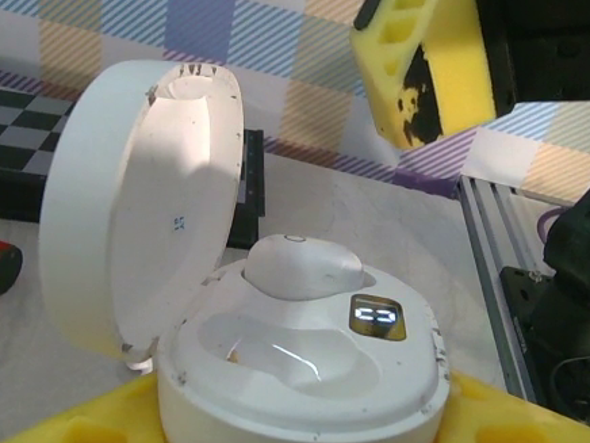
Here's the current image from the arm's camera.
> Which object has the greater depth, the spot at pixel (463,248) or the open white charging case at (302,396)?
the spot at pixel (463,248)
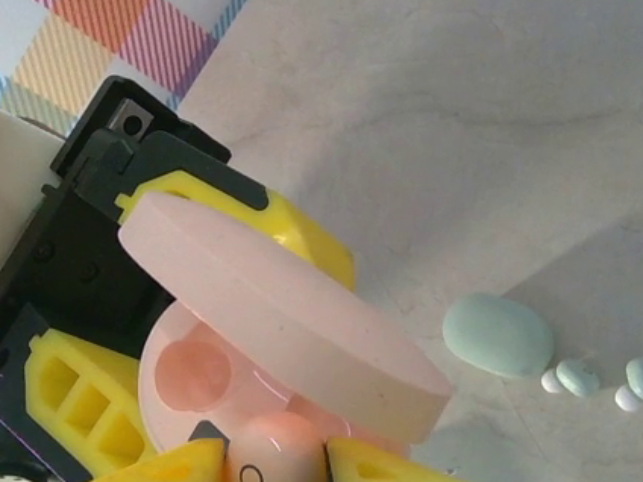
> Which object has the greater depth, the spot at pixel (46,326) or the spot at pixel (305,270)?
the spot at pixel (46,326)
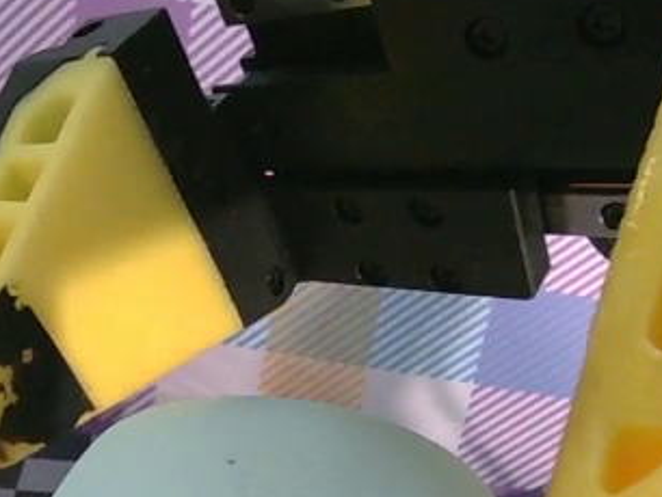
> Which object has the greater depth, the spot at pixel (169,433) or the spot at pixel (122,186)?
the spot at pixel (122,186)
